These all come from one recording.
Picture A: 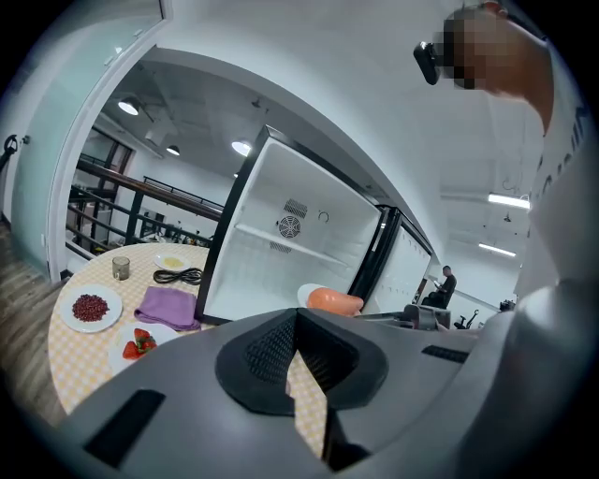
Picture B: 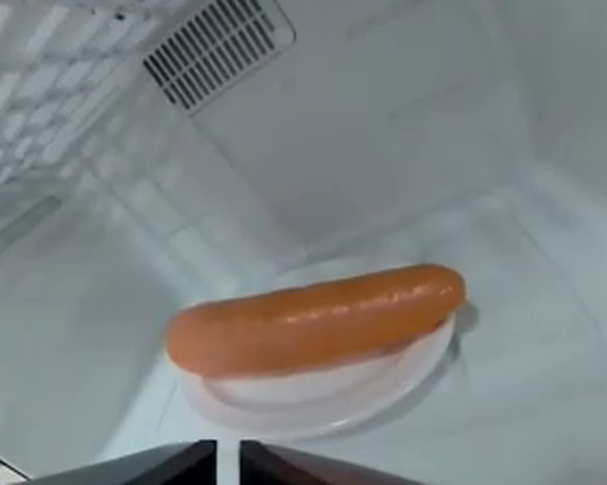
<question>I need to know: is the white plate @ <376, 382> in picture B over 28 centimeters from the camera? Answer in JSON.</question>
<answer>{"estimate": false}</answer>
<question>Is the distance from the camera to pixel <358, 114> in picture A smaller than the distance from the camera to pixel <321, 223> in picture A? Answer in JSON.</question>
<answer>{"estimate": false}</answer>
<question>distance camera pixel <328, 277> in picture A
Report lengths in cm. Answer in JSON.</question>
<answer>{"estimate_cm": 48.9}</answer>
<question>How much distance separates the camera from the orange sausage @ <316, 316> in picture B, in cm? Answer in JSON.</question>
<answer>{"estimate_cm": 15.7}</answer>
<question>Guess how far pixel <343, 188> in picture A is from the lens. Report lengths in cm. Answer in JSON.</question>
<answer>{"estimate_cm": 33.4}</answer>
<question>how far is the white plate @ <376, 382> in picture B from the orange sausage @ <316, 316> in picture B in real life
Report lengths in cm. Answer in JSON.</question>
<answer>{"estimate_cm": 4.4}</answer>
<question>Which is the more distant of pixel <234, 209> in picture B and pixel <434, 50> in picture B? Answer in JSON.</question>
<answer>{"estimate": "pixel <234, 209> in picture B"}</answer>
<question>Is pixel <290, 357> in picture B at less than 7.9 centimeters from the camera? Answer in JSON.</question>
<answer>{"estimate": false}</answer>
